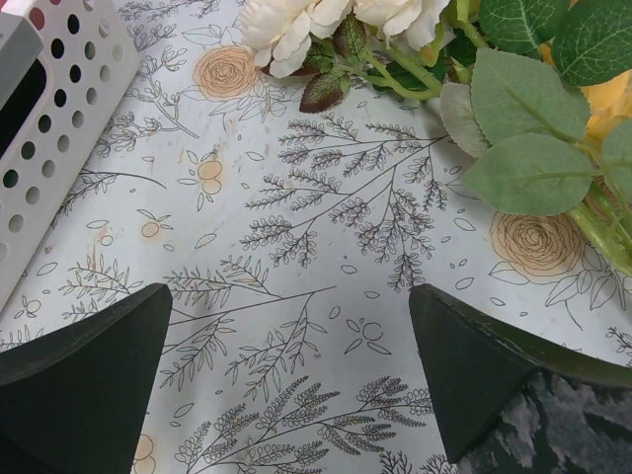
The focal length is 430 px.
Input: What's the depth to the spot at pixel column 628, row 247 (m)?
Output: 0.157 meters
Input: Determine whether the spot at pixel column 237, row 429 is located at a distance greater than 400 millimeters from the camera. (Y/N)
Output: N
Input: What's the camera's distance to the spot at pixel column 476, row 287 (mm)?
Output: 186 millimeters
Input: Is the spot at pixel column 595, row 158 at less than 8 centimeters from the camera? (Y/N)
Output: N
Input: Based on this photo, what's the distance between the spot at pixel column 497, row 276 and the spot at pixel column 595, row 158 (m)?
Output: 0.058 meters
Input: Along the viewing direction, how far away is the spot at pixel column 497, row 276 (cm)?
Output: 18.7 centimeters
